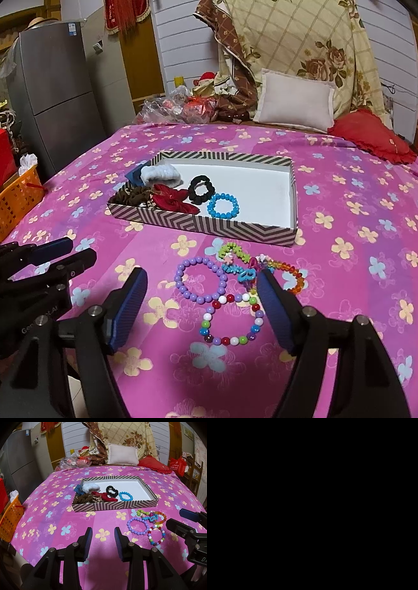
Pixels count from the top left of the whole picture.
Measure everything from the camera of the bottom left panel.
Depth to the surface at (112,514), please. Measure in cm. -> 27.1 centimetres.
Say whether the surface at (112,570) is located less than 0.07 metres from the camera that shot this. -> No.
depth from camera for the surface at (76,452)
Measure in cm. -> 97.6 centimetres.
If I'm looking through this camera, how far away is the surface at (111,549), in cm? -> 18.6 centimetres.
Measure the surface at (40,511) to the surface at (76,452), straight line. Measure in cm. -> 112.4 centimetres.
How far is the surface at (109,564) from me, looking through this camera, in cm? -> 15.8 centimetres.
